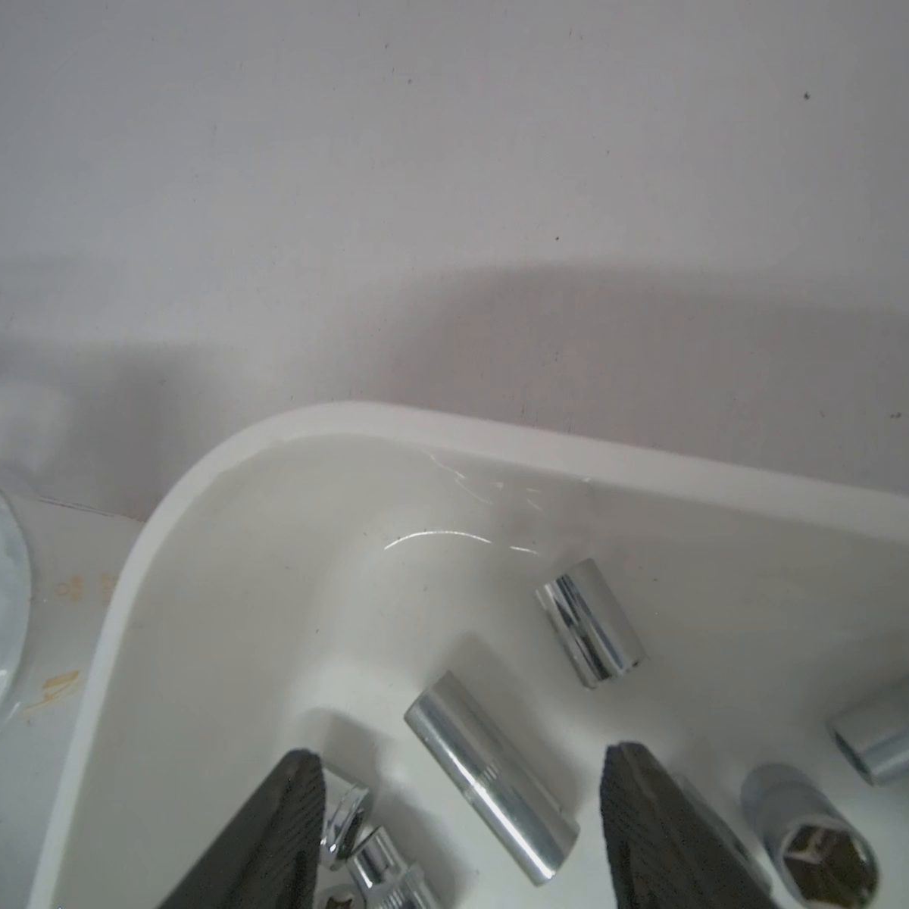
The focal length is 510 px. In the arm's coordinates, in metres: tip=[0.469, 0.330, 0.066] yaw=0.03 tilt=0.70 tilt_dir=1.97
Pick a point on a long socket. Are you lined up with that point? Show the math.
Long socket: pixel (492, 788)
Spot straight below the gripper: (480, 711)
Gap right in the image: about 0.004 m
Gap up in the image: about -0.015 m
Image right, in the arm's axes = (cos(yaw), sin(yaw)) = (cos(0.03), sin(0.03)) = (1.000, 0.030)
Image up, in the arm's axes = (-sin(yaw), cos(yaw)) = (-0.030, 1.000)
Move = gap right * image right + gap up * image up = 0.004 * (1.000, 0.030) + (-0.015) * (-0.030, 1.000) = (0.004, -0.015) m
Goal = tip + move = (0.469, 0.330) + (0.004, -0.015) = (0.473, 0.315) m
Distance to move = sqrt(0.004^2 + (-0.015)^2) = 0.016 m
Lined up (within 0.02 m)? 0.016 < 0.02, so yes
